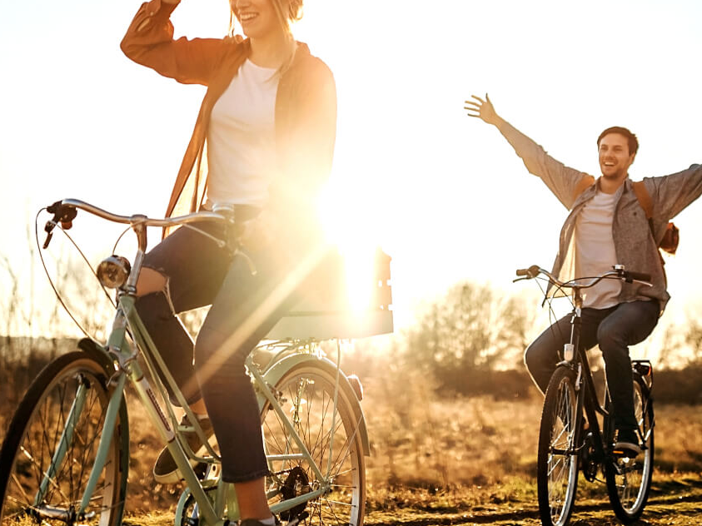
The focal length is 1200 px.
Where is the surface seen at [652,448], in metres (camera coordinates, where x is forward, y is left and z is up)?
(7.27, -1.84, -1.13)

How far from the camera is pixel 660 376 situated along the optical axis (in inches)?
1515

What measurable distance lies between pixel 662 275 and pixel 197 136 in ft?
12.3

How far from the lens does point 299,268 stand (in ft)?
12.5

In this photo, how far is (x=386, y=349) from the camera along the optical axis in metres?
36.6

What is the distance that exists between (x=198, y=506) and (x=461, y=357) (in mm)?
37223

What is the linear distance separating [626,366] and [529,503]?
1392 mm

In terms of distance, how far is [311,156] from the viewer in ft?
12.3

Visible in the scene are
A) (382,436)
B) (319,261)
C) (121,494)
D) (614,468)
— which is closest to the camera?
(121,494)

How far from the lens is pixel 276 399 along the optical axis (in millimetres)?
4093

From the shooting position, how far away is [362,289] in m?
4.11

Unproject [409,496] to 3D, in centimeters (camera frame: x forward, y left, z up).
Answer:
(809, -39, -158)

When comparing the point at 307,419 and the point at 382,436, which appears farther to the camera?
the point at 382,436

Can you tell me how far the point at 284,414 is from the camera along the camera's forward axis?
4123 millimetres

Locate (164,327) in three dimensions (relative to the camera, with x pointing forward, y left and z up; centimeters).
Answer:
(348, 54, -19)

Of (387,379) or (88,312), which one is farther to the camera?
(387,379)

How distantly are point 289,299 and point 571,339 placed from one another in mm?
3223

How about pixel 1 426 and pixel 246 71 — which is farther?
pixel 1 426

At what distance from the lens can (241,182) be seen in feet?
12.5

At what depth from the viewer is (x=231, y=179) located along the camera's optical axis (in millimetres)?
3843

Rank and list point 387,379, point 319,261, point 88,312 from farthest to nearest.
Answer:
point 387,379, point 88,312, point 319,261

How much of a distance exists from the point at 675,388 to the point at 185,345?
36939mm

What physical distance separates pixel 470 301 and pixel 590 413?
34.7 meters
